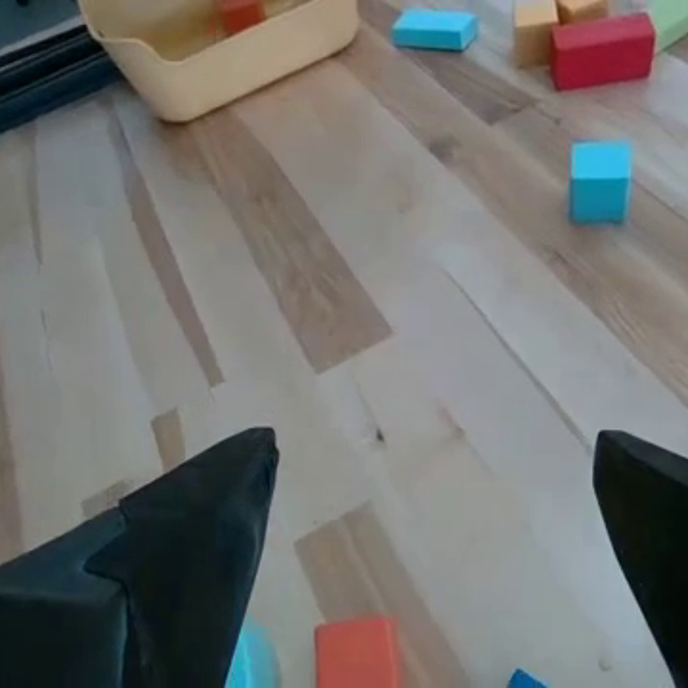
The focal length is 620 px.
(1) Loading items starting from the right side of the image, is the red block seen at (601, 48) loaded before or after the orange block seen at (354, 643)?
Options: after | before
Solution: before
(2) If you cut the photo vertically between the orange block seen at (354, 643) and the red block seen at (601, 48), would the red block seen at (601, 48) be on the right-hand piece?
Options: yes | no
Solution: yes
(3) In a depth visualization where nearer surfaces are drawn brighter, which would appear darker, the blue bar block seen at (601, 161) or the orange block seen at (354, 643)?
Options: the orange block | the blue bar block
Solution: the blue bar block
(4) Would it be wrong to say the gripper is to the left of the blue bar block seen at (601, 161) in the wrist camera image?
Options: no | yes
Solution: no
(5) Using a depth slice that isolates whichever of the blue bar block seen at (601, 161) and the orange block seen at (354, 643) is nearer, would the slice exclude the orange block seen at (354, 643)?
Options: yes | no
Solution: no
